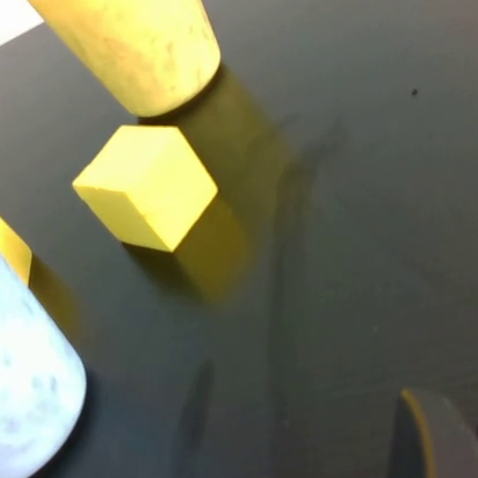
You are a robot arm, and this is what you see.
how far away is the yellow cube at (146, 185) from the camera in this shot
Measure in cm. Estimated at 22.8 cm.
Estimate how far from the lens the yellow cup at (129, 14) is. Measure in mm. 280 mm.
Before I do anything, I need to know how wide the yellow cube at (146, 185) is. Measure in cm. Approximately 4.1 cm.
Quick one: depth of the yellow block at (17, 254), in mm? Looks like 283 mm.
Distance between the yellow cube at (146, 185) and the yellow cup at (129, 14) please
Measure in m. Straight line: 0.089 m.
